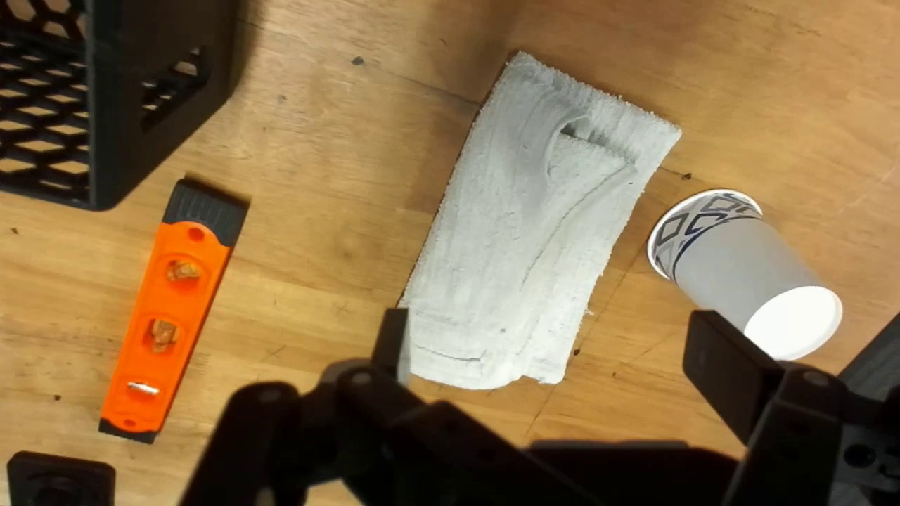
Measure the white towel near [564, 150] for me, longest side. Answer in cm.
Based on the photo, the length of the white towel near [564, 150] is estimated at 22.0 cm.
Depth to the white towel near [564, 150], please. Answer in cm.
The camera depth at the white towel near [564, 150] is 27.5 cm.
